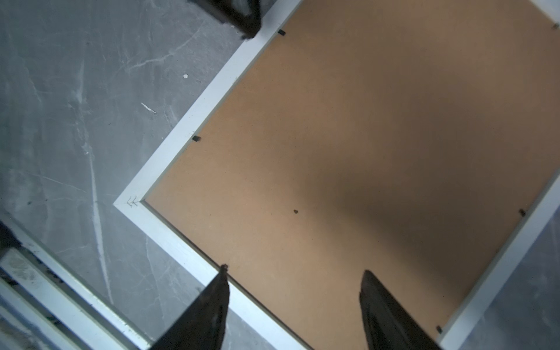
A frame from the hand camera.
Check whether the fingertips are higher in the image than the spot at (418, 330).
Yes.
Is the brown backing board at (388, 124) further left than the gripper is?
no
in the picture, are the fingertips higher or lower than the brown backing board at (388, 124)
In the picture, the fingertips appear lower than the brown backing board at (388, 124).
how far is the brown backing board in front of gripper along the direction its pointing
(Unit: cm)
About 13.1 centimetres.
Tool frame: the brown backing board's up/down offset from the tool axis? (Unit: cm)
3.7 centimetres up in the wrist view.
